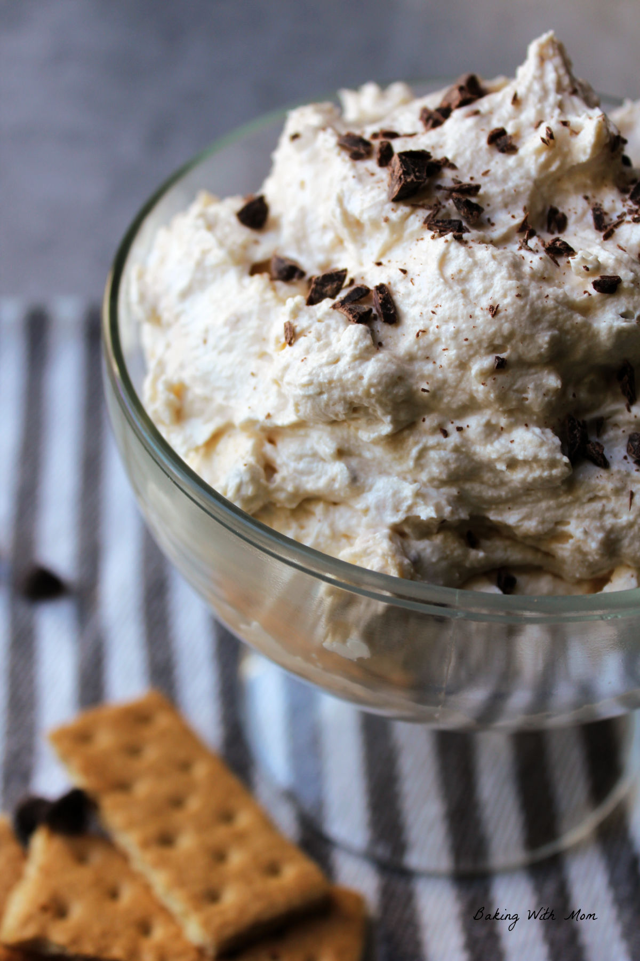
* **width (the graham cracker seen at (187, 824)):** 3 cm
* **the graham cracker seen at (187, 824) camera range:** 29 cm
